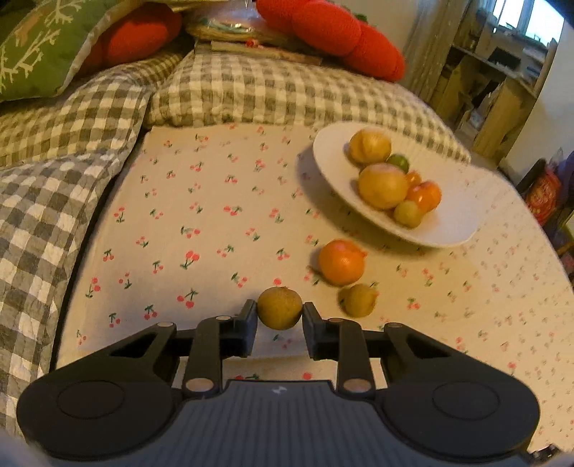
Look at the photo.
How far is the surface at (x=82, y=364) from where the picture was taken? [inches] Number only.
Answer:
2.3
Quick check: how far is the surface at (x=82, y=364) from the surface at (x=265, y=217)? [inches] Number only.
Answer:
8.3
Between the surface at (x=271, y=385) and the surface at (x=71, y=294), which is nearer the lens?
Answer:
surface at (x=271, y=385)
